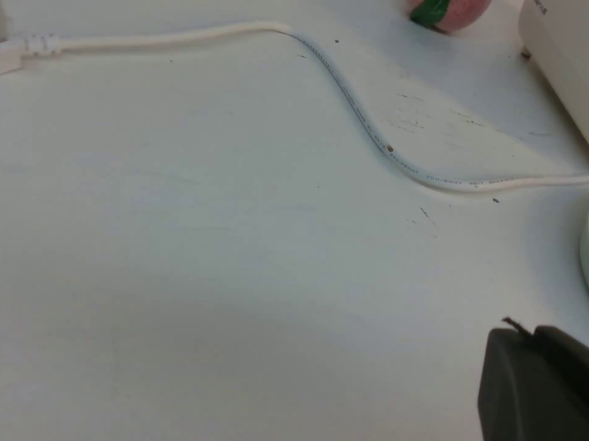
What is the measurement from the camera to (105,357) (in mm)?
192

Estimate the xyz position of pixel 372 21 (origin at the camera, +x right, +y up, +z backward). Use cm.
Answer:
(6.4, 16.3, -45.6)

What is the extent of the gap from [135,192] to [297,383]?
10.9 centimetres

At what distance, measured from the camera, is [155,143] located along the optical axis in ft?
0.893

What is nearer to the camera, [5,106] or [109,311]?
[109,311]

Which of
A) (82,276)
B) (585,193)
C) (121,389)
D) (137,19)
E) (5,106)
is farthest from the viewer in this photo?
(585,193)

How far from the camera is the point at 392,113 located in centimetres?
37.0

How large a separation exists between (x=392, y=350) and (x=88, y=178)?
0.495ft

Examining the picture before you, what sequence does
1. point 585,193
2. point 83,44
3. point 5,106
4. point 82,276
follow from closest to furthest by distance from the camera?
point 82,276 < point 5,106 < point 83,44 < point 585,193

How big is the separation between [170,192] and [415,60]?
10.31 inches

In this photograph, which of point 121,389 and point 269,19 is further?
point 269,19

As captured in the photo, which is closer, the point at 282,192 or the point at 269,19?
the point at 282,192

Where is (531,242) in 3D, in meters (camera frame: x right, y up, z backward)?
(0.140, -0.013, -0.325)

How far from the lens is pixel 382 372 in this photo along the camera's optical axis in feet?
0.744

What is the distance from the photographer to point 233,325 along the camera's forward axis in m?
0.218

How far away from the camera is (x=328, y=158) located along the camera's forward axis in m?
0.311

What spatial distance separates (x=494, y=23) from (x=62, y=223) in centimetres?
48.8

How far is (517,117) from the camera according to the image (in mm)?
432

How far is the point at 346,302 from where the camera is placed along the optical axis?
246 mm

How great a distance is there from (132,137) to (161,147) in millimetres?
14

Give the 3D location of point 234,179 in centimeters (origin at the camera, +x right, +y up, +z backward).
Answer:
(-3.0, 2.0, -27.3)

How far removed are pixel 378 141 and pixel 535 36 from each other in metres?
0.244

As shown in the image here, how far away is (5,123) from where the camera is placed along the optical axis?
248 mm
